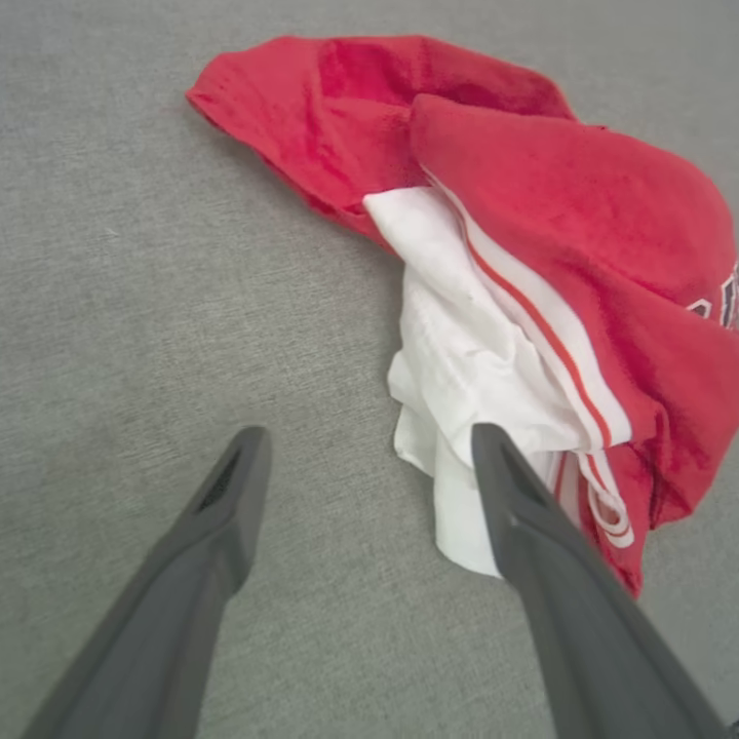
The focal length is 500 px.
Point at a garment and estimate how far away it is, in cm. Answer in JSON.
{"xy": [555, 227], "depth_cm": 17.7}
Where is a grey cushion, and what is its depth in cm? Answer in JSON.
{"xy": [39, 294], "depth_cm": 18.1}
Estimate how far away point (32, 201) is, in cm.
19.3
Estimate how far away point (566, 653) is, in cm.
6.2
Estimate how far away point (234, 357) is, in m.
0.19
